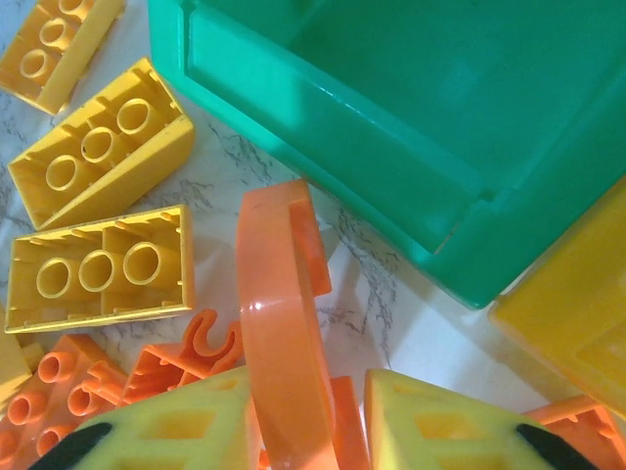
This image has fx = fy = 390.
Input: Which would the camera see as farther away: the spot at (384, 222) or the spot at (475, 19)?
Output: The farther one is the spot at (475, 19).
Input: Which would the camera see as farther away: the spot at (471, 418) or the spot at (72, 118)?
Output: The farther one is the spot at (72, 118).
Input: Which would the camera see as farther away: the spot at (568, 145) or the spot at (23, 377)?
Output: The farther one is the spot at (23, 377).
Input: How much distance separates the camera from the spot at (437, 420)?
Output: 7.1 centimetres from the camera.
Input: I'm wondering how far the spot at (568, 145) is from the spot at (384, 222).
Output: That's roughly 4.1 centimetres.
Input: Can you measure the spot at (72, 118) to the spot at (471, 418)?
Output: Looks like 15.1 centimetres.
